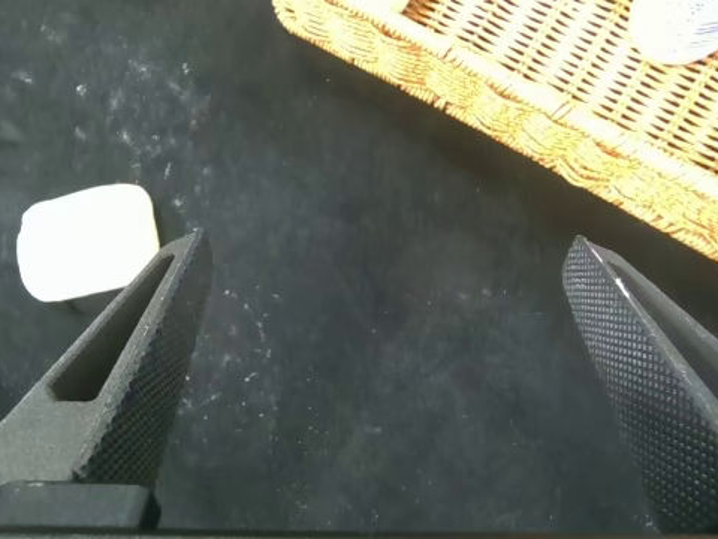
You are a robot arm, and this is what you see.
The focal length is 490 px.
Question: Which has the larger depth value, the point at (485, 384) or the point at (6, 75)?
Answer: the point at (6, 75)

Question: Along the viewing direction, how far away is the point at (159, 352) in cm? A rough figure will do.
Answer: 9 centimeters

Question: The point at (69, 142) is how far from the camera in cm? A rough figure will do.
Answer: 32 centimeters

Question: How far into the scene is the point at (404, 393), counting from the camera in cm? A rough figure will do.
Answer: 27 centimeters

